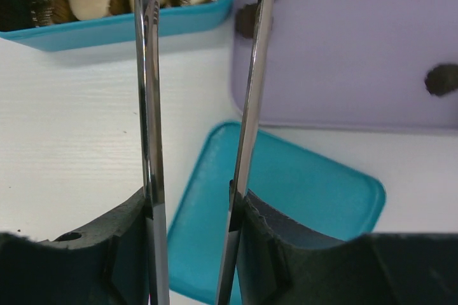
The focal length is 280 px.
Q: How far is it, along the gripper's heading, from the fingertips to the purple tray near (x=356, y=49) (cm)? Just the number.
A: 14.3
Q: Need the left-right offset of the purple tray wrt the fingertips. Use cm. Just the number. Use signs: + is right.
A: 14.3
